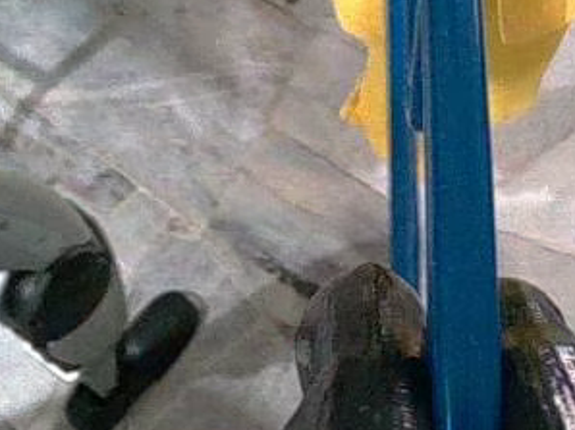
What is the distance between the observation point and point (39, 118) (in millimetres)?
1019

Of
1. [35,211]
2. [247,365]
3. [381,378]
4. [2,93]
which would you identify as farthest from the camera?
[2,93]

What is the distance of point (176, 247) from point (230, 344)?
0.135 meters

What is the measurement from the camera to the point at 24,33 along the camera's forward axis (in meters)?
1.067

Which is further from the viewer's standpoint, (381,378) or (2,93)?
(2,93)

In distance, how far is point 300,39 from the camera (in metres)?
0.994

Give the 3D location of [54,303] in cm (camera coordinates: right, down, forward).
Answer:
(-15.5, 6.2, 54.3)

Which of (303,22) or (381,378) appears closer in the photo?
(381,378)

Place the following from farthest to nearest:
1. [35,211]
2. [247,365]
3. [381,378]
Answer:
[247,365], [35,211], [381,378]

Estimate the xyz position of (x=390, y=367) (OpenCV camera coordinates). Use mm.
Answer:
(9, 13, 67)

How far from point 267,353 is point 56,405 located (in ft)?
0.781

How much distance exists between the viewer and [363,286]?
0.079m

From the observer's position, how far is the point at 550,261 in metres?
0.842

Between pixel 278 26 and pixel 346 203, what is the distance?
257 mm

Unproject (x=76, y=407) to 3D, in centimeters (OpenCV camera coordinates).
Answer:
(-22.1, 20.6, 83.9)

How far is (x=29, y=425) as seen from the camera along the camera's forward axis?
0.873m

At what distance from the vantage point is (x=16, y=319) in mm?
538

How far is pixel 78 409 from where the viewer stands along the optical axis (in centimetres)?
83.8

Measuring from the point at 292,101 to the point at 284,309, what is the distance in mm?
260

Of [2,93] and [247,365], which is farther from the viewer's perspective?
[2,93]

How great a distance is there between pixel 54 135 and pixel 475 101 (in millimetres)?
982

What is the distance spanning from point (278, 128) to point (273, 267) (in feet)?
0.573

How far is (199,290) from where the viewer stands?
90.0cm
